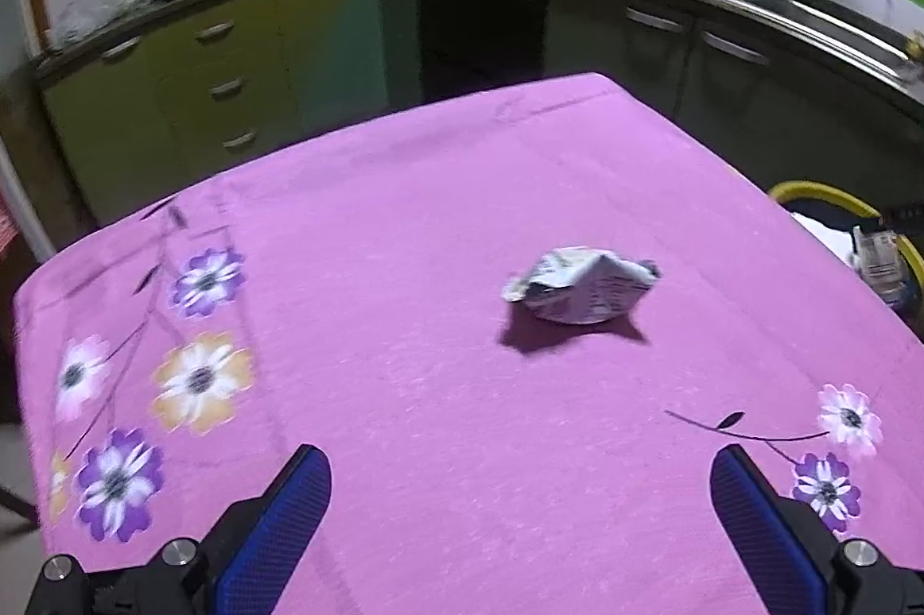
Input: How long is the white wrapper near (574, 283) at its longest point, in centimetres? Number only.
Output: 6.9
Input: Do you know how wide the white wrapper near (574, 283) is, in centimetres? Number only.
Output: 4.4
